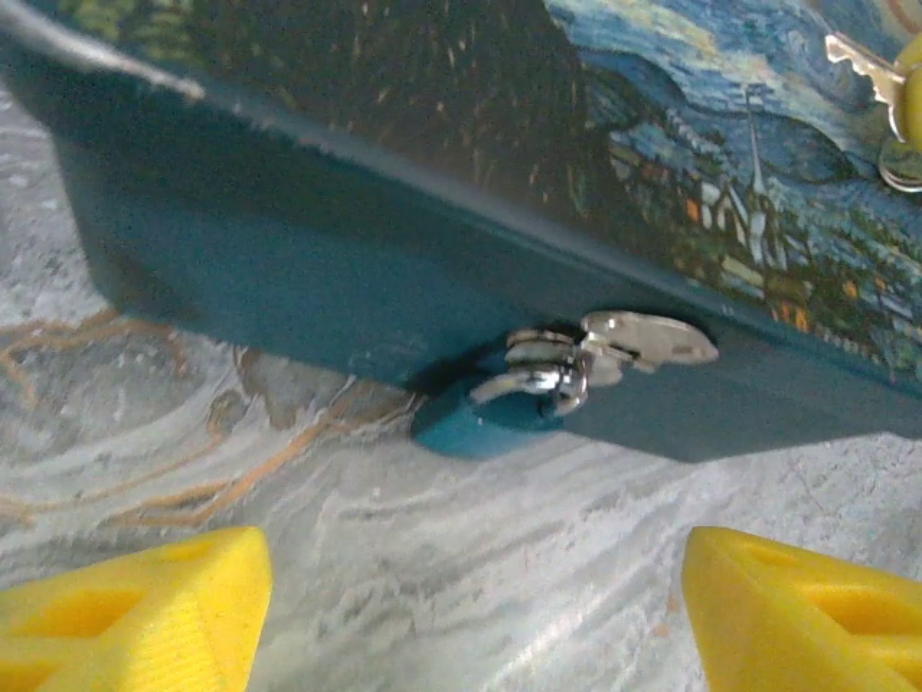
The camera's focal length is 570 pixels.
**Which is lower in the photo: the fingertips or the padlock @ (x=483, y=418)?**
the fingertips

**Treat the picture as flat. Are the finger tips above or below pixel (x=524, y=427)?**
below

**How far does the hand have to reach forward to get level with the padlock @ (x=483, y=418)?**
2 cm

